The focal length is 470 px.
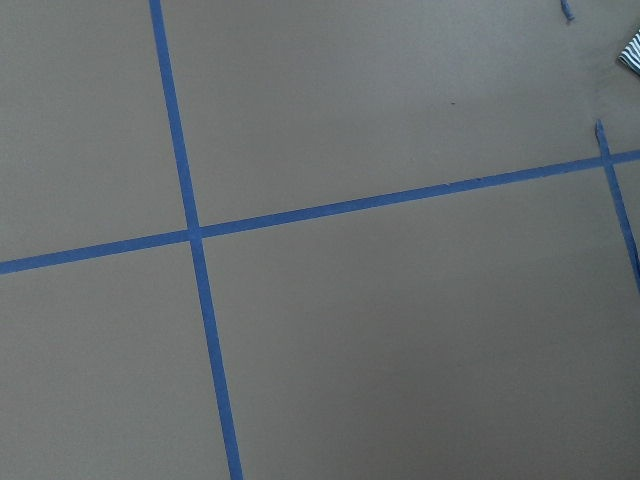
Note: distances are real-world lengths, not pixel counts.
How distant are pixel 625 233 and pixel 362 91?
0.290 m

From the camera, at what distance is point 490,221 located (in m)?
0.436

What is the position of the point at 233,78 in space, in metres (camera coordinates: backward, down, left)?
(-0.425, -0.150, 0.079)

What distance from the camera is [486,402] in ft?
1.359

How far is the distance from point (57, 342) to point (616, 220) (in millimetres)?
518

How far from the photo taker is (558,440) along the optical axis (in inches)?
16.43

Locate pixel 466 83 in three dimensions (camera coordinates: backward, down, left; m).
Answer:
(-0.451, -0.154, -0.141)

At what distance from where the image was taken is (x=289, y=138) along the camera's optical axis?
42.4 centimetres

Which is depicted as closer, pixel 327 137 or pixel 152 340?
pixel 152 340

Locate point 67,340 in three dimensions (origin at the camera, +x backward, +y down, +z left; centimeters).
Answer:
(-38.1, 8.0, 20.8)

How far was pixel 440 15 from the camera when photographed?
17.98 inches

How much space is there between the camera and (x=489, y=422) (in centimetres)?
41.2

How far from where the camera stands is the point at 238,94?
42.3cm

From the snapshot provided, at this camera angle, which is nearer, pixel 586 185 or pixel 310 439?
pixel 310 439

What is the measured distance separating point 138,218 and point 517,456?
0.392m

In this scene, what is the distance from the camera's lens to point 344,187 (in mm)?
424

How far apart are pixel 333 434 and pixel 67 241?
278mm

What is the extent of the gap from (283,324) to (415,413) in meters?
0.139

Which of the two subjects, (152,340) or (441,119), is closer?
(152,340)

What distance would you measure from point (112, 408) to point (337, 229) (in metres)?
0.240

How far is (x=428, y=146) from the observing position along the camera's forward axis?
43.8cm
